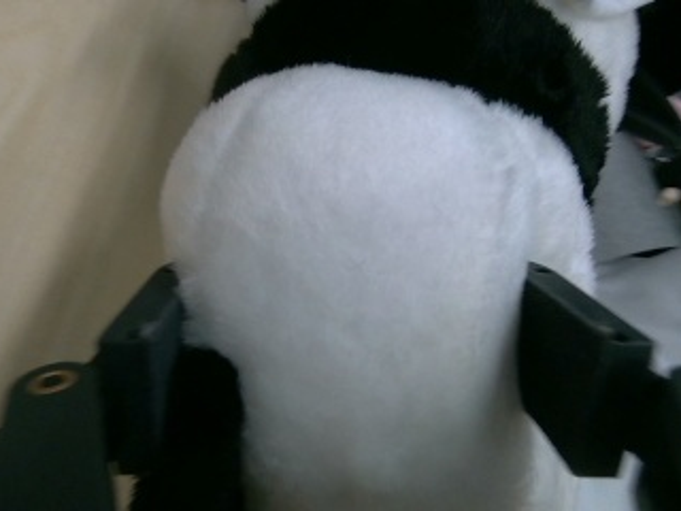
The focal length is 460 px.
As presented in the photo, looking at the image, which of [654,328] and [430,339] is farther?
[654,328]

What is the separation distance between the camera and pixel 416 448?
0.083m

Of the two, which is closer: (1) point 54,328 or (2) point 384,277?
(2) point 384,277

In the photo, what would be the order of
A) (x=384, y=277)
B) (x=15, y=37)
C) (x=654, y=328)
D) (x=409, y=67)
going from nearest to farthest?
(x=384, y=277) → (x=409, y=67) → (x=15, y=37) → (x=654, y=328)

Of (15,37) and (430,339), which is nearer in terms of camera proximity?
(430,339)

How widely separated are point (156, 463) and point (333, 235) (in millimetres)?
46

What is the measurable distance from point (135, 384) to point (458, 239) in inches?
2.28

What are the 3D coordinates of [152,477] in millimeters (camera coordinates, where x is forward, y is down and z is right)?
(68, 34, -29)

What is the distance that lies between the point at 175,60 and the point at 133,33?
21 mm

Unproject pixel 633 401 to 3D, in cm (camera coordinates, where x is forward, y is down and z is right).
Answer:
(7.2, 2.2, 4.4)

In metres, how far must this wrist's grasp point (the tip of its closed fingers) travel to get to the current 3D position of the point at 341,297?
0.034

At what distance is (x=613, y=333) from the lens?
0.072 meters

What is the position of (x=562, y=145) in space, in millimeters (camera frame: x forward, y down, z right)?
(130, -30, 60)

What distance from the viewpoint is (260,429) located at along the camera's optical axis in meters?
0.083

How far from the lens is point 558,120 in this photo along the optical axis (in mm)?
129

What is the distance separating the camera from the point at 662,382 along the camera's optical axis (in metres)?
0.070

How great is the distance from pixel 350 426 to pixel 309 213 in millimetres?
38

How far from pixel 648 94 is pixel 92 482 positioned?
19.28 inches

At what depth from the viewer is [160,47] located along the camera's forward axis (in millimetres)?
200

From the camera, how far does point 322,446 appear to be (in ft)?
0.270

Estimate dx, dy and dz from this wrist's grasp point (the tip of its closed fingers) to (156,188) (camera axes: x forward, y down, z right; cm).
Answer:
(5.7, -3.3, -7.2)

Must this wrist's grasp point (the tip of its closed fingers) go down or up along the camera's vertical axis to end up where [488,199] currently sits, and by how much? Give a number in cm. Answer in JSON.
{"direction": "up", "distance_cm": 1.8}

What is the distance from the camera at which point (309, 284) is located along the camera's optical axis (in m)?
0.081

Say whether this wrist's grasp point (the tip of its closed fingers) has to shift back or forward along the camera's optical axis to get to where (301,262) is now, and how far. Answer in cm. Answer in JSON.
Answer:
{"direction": "back", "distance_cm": 3.3}

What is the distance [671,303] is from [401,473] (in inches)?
13.89

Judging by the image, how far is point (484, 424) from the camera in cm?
8.6

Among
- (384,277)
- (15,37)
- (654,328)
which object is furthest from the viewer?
(654,328)
